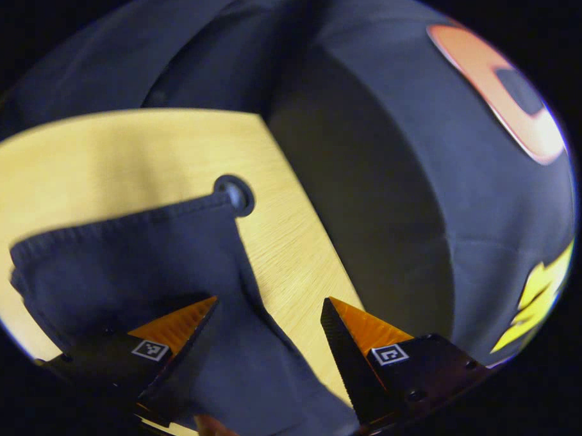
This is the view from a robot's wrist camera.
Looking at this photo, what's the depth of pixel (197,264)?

The camera is 6.4 inches from pixel (197,264).

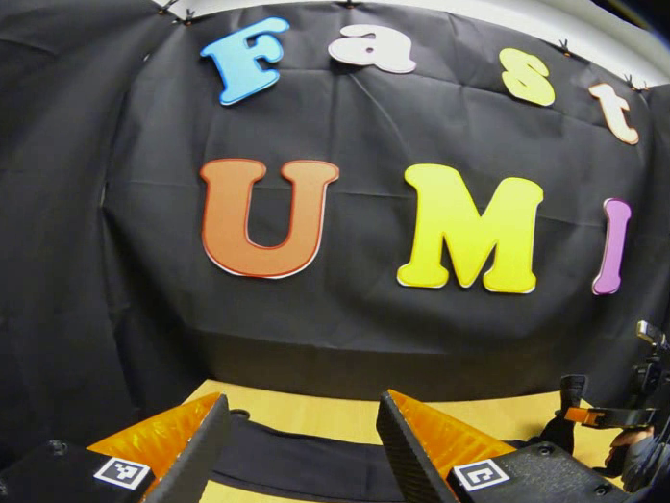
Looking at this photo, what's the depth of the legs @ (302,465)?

The camera is 19.4 inches from the legs @ (302,465).

